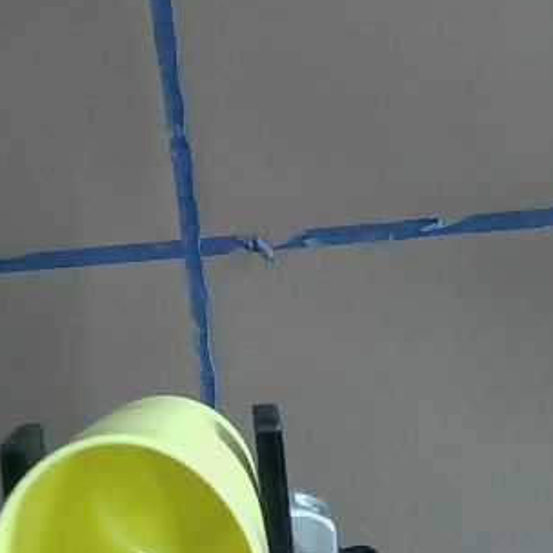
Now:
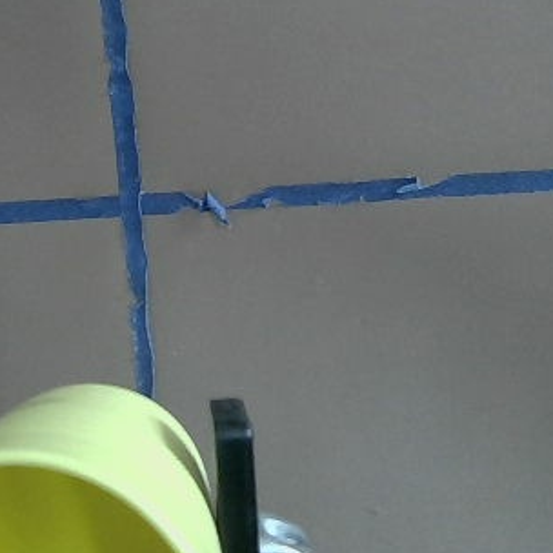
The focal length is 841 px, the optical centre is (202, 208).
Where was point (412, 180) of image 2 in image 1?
[434, 220]
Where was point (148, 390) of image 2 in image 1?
[211, 402]
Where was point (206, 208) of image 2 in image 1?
[256, 248]
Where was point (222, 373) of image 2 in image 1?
[275, 390]
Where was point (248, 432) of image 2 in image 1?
[278, 426]
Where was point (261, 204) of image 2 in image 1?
[303, 244]
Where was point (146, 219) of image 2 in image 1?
[205, 259]
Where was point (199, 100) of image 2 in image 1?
[246, 159]
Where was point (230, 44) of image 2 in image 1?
[271, 111]
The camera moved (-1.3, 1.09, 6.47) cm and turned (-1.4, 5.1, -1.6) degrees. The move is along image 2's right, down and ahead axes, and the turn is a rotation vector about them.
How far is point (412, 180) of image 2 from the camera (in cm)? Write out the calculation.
Match in image 1: (434, 220)
Lens distortion: small
With the camera's turn undone = (434, 220) rotated by (1.4, -5.1, 1.6) degrees = (355, 205)
Shift in x = 355 - 412 = -57 px
Pixels from centre = 355 - 202 = 153 px
Depth = (focal length · move right - pixels from centre · move ahead) / shift = (841 · (-1.3) - 153 · 6.47) / (-57) = (-1093.3 - 989.91) / (-57) = -2083.21 / (-57) = 36.5 cm
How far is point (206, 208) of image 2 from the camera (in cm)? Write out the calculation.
Match in image 1: (256, 248)
Lens distortion: small
With the camera's turn undone = (256, 248) rotated by (1.4, -5.1, 1.6) degrees = (180, 228)
Shift in x = 180 - 206 = -26 px
Pixels from centre = 180 - 202 = -22 px
Depth = (focal length · move right - pixels from centre · move ahead) / shift = (841 · (-1.3) - (-22) · 6.47) / (-26) = (-1093.3 - (-142.34)) / (-26) = -950.96 / (-26) = 36.6 cm
